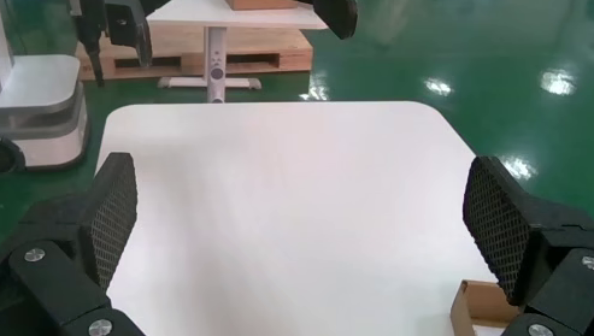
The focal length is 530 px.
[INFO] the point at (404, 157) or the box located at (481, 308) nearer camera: the box located at (481, 308)
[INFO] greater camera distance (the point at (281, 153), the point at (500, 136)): the point at (500, 136)
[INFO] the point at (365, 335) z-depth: 1.8 ft
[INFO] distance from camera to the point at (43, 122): 6.1 ft
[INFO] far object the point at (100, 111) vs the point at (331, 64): the point at (331, 64)
